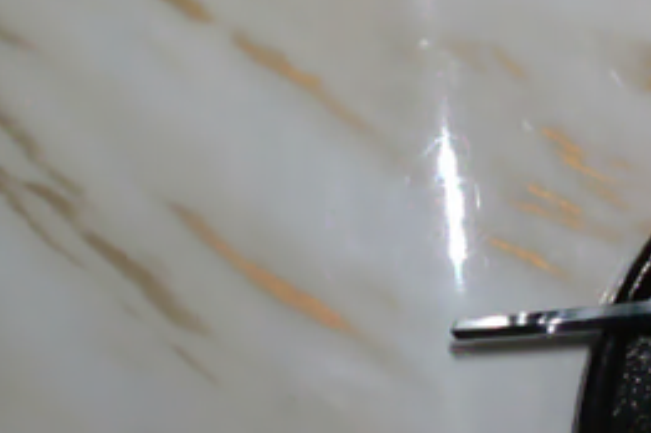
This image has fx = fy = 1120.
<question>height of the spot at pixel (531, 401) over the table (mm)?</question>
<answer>0 millimeters</answer>
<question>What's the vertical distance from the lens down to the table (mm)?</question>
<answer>366 millimeters</answer>
